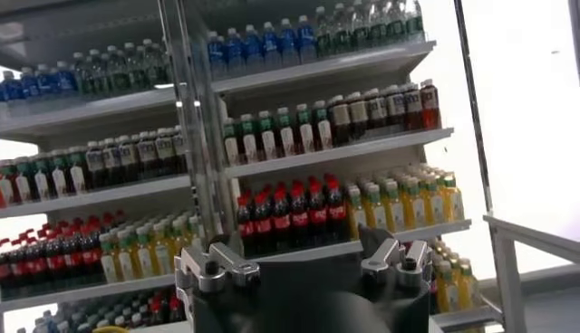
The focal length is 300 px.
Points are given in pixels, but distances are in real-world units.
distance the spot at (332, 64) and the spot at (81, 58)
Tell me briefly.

Close to 1.02 m.

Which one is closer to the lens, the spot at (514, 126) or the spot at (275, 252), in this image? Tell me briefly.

The nearer one is the spot at (275, 252).

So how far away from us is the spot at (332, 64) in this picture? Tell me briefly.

Roughly 1.16 m from the viewpoint.

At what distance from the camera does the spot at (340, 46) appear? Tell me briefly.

The depth is 1.21 m.

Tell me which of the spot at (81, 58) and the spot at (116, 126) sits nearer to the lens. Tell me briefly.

Closer: the spot at (81, 58)

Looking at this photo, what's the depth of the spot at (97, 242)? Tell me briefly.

1.18 m from the camera.

